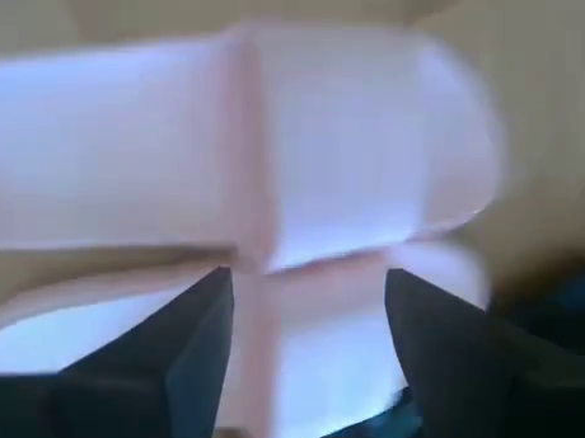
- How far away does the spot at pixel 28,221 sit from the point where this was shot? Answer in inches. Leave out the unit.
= 8.1
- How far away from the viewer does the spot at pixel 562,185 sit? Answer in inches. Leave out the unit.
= 10.2
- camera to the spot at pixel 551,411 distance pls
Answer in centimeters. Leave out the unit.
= 5.0
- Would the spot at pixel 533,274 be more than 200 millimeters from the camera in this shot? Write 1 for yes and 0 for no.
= 1
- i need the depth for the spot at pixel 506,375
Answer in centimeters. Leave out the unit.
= 5.8
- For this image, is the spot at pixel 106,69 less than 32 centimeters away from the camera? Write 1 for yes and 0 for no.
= 1
